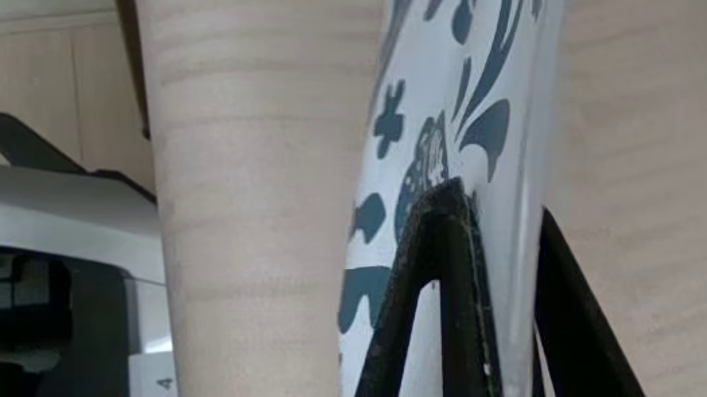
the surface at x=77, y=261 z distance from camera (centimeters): 81
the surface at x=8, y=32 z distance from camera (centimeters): 123
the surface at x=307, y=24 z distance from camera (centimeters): 27
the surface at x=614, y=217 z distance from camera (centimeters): 25
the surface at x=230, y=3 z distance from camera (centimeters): 28
